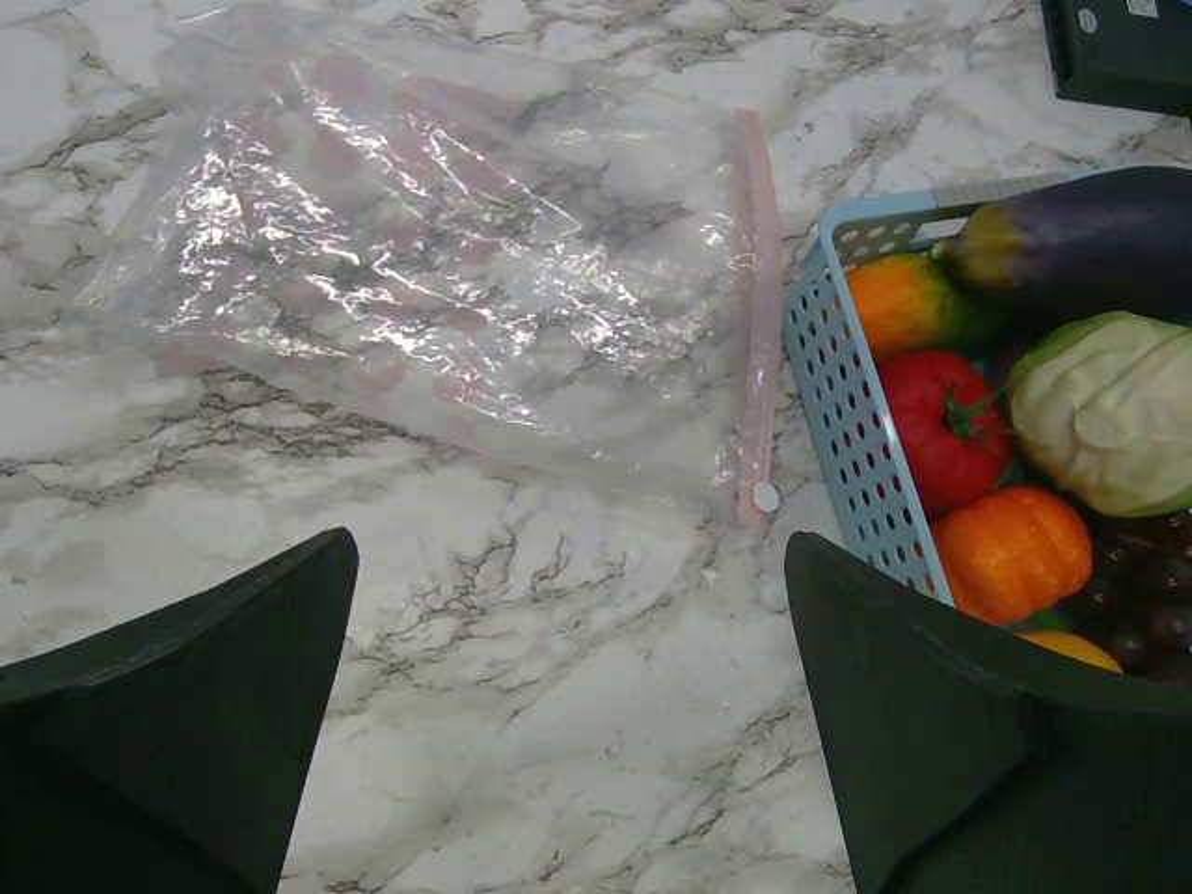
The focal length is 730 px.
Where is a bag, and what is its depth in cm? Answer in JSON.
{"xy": [503, 256], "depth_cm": 40.1}
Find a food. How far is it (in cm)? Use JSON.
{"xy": [950, 419], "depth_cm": 33.5}
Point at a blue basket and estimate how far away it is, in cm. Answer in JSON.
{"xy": [876, 501], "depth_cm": 33.7}
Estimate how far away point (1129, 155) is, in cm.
48.8
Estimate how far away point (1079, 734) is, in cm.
5.9
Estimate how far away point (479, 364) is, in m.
0.38
